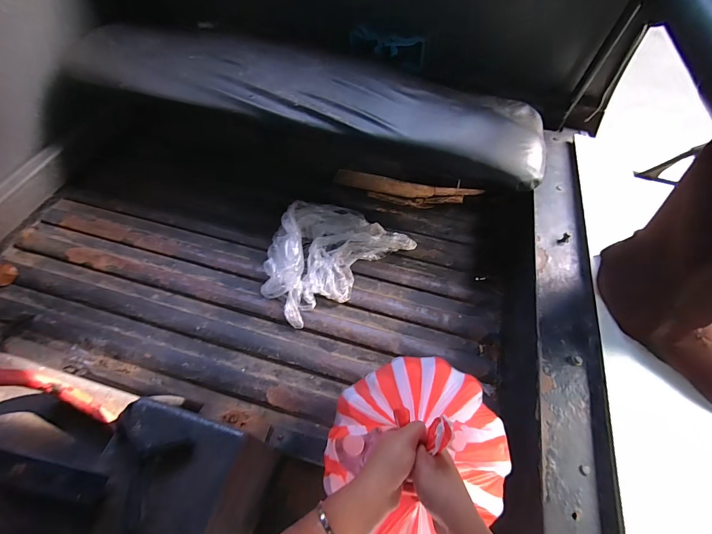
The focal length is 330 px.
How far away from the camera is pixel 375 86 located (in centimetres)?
93.6

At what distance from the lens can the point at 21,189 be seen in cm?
101.5

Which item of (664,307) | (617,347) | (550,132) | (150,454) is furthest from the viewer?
(550,132)

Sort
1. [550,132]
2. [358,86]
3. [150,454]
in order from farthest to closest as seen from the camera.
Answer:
[550,132] > [358,86] > [150,454]

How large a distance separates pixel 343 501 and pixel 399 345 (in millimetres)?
581

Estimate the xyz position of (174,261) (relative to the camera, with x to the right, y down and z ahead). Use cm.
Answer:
(-56.2, -1.8, 101.1)

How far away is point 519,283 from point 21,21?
1.58 m

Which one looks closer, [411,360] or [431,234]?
[411,360]

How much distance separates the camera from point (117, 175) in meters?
1.14

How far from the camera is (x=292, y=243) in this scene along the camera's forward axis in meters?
0.94

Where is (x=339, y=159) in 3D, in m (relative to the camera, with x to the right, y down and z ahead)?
(-0.061, -0.398, 1.210)

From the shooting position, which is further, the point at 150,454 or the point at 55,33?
the point at 55,33

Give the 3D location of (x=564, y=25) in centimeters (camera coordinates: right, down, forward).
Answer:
(60.1, -69.5, 94.0)

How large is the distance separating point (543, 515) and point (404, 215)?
33.59 inches

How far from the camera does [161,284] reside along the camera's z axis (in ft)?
3.16

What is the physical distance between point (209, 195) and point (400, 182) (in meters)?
0.70

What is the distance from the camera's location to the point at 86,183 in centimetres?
111.8

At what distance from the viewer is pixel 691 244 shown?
529 mm

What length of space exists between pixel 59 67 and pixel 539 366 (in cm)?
159.8

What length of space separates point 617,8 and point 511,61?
0.27 meters

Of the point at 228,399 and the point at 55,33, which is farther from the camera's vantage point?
the point at 55,33

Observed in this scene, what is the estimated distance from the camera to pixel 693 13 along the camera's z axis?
59.4 centimetres

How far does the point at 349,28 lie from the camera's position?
1.00m
